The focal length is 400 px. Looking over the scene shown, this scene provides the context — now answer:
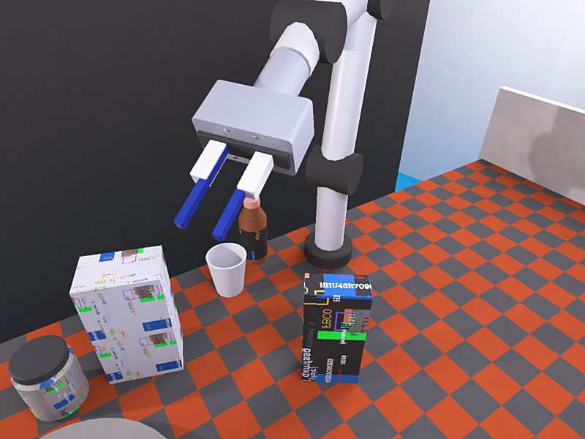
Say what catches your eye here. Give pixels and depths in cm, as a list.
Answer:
- bottle (254,232): 73.5 cm
- jar (48,377): 48.9 cm
- box (129,312): 50.6 cm

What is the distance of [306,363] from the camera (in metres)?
0.556

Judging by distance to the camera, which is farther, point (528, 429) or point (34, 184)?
point (34, 184)

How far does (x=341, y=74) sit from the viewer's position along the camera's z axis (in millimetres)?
608

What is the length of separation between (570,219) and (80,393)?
1.031m

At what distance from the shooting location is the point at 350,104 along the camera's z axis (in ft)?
2.047

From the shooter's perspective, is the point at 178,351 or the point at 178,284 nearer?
the point at 178,351

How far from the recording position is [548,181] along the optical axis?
1023mm

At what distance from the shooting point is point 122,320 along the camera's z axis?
0.511m

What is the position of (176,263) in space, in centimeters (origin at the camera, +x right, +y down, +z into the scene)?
(-33.3, 12.5, 114.4)

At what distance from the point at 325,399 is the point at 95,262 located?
1.189 ft

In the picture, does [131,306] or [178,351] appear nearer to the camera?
[131,306]

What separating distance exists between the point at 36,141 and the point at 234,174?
18.32 inches

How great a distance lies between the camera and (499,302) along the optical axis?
0.711 metres

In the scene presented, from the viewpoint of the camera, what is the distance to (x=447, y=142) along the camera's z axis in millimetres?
2663

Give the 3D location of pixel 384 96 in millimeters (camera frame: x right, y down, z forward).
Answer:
(291, -391, 1264)

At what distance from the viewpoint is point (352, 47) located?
58.9 cm

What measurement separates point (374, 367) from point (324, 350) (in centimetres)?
11.3
